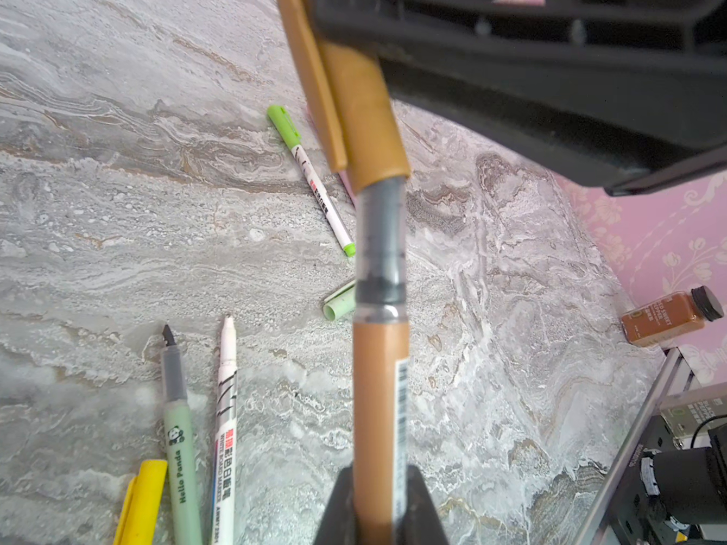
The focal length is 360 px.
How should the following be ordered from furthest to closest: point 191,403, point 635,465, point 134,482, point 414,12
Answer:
point 635,465
point 191,403
point 134,482
point 414,12

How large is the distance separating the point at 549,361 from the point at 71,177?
429 mm

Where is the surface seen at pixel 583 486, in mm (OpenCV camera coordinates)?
(206, 187, 329)

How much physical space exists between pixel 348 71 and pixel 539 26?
1.35 inches

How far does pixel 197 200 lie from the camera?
256 millimetres

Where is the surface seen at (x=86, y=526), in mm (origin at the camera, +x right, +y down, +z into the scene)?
(-118, 102, 162)

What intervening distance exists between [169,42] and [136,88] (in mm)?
63

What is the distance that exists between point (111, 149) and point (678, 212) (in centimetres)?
74.0

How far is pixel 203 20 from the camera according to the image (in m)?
0.336

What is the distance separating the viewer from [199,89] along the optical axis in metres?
0.299

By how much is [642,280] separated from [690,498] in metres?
0.383

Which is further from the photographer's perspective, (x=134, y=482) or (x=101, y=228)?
(x=101, y=228)

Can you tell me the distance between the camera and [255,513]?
195mm

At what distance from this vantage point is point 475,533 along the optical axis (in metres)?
0.253

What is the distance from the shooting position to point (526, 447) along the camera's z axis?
1.029 ft

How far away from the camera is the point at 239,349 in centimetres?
22.7

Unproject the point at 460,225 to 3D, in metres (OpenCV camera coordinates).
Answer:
(0.110, -0.050, 0.411)

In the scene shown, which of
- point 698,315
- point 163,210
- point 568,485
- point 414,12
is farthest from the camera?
point 698,315

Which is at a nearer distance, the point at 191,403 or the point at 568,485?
the point at 191,403

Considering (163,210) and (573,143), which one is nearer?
(573,143)

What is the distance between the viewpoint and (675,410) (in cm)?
44.7

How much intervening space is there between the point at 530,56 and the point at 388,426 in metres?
0.067

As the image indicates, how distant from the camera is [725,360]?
1.805ft
